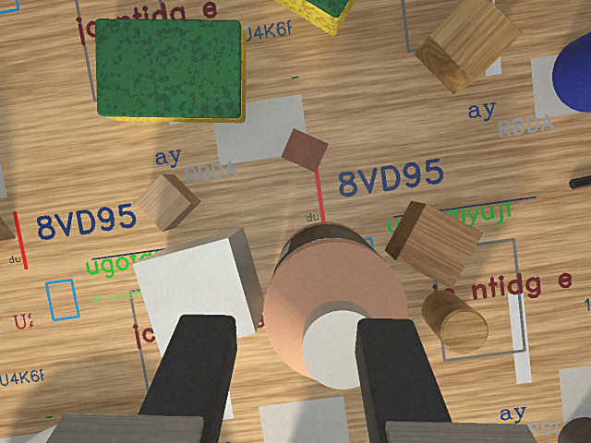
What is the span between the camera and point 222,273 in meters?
0.239

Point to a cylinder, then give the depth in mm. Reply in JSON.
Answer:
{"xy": [454, 322], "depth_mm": 250}

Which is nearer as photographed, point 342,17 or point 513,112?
point 342,17

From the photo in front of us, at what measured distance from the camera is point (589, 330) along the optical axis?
0.964 ft

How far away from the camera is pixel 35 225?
0.298m

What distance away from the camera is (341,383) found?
15.6 centimetres

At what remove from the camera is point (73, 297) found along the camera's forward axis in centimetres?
30.3

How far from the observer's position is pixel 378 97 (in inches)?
11.14

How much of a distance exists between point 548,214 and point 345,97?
0.159 m

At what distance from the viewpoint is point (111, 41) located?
0.258m

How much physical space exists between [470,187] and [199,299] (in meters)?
0.192

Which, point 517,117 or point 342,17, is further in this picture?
point 517,117

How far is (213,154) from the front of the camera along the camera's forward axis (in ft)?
0.951

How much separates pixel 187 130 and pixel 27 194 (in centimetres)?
12.3

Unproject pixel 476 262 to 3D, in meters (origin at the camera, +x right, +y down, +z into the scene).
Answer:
(0.125, 0.028, 0.292)

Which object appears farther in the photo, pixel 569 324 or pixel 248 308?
pixel 569 324

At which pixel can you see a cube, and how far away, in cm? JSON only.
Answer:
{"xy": [201, 283], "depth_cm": 24.0}

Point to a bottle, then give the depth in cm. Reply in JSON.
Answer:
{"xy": [329, 300], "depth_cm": 17.0}

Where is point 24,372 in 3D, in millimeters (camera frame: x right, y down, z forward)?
(-198, 111, 309)

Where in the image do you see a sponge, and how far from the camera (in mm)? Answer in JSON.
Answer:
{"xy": [171, 70], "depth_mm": 259}

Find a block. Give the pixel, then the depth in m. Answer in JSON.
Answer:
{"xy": [433, 243], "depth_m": 0.253}

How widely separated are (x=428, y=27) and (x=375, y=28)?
0.115 ft
